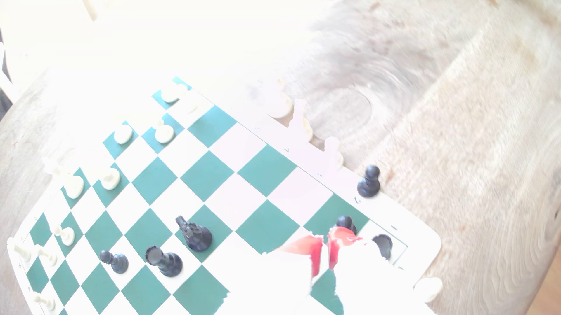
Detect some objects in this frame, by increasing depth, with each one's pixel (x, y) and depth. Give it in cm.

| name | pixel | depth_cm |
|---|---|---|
| white chess piece | [426, 290] | 22.8 |
| green and white chessboard | [184, 221] | 23.4 |
| white chess piece | [51, 259] | 26.7 |
| white chess piece | [67, 234] | 27.3 |
| white chess piece | [334, 159] | 27.5 |
| white chess piece | [110, 178] | 29.2 |
| white chess piece | [73, 185] | 29.5 |
| white chess piece | [300, 127] | 29.9 |
| white chess pawn | [164, 133] | 31.1 |
| white chess piece | [278, 105] | 31.4 |
| white chess piece | [123, 133] | 31.5 |
| white chess piece | [172, 92] | 33.1 |

